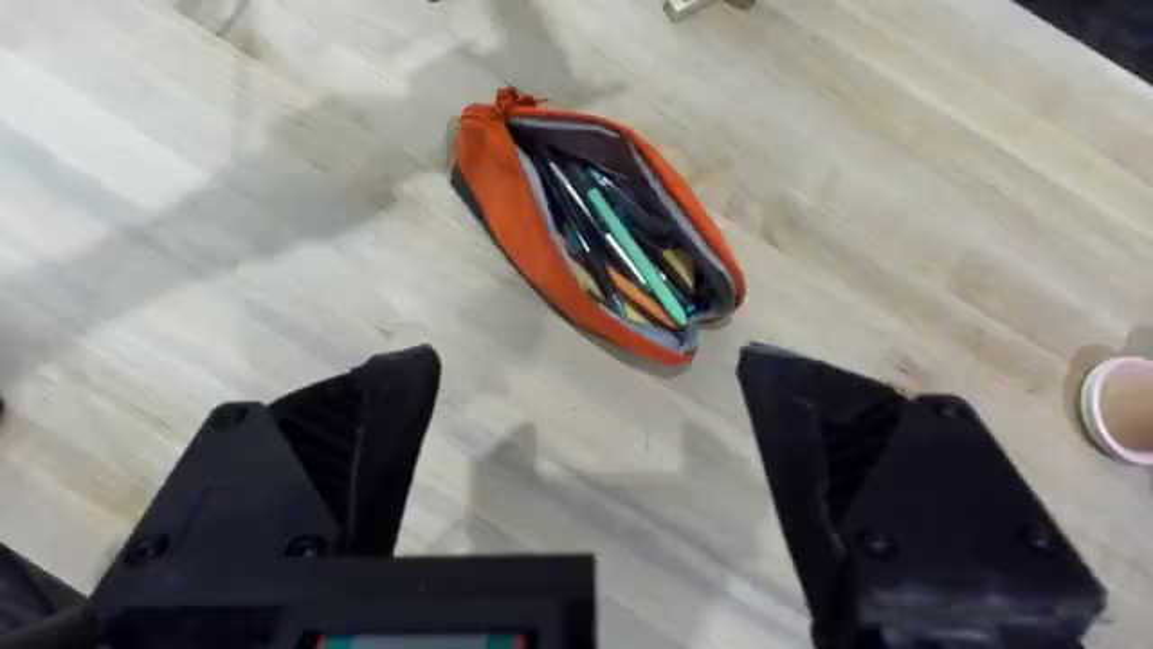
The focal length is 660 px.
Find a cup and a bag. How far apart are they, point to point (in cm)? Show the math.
Cup: at (1119, 381), depth: about 48.5 cm
Bag: at (586, 208), depth: about 45.5 cm
Offset across the image: about 41.2 cm
Depth offset = 48.5 - 45.5 = 3.0 cm
Distance = sqrt(offset across the image^2 + depth offset^2) = sqrt(41.2^2 + 3.0^2) = 41.3 cm
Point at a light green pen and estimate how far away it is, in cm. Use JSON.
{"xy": [618, 231], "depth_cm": 45.3}
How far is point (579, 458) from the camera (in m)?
0.465
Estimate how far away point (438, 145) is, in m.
0.497
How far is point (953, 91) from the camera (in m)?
0.548
